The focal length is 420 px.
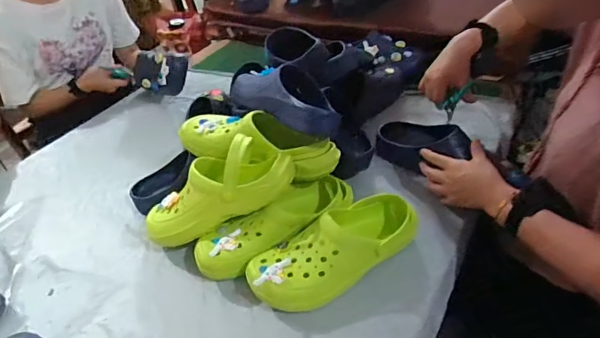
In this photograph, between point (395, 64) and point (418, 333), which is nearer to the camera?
point (418, 333)

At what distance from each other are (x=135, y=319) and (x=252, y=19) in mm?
911

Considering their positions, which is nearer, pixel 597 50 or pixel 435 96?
pixel 597 50

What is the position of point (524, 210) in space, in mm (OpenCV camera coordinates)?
(309, 58, 578)

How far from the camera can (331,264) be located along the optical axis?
1.953 ft

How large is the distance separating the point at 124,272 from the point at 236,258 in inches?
8.29

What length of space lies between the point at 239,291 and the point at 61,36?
87.8 cm

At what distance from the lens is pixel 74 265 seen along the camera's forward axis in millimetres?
725

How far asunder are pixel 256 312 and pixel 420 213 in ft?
1.047

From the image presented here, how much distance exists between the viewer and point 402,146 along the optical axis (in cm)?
76.9

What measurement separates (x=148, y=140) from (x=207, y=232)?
0.399m

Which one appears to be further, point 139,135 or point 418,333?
point 139,135

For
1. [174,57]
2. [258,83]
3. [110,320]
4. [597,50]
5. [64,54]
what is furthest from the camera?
[64,54]

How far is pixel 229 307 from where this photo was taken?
2.050 ft

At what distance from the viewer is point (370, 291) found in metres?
0.605

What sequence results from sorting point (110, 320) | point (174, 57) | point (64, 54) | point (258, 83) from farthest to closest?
point (64, 54) → point (174, 57) → point (258, 83) → point (110, 320)

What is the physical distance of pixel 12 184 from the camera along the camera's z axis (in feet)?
3.008

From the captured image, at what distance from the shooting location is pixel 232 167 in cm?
61.8

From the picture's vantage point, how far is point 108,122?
1.086 m

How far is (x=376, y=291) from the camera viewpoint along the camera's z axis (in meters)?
0.608

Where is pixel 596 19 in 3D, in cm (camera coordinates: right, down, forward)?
(41.3, -20.8, 58.4)

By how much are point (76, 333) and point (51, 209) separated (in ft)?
1.014

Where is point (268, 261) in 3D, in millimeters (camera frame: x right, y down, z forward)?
(-47, 137, 619)
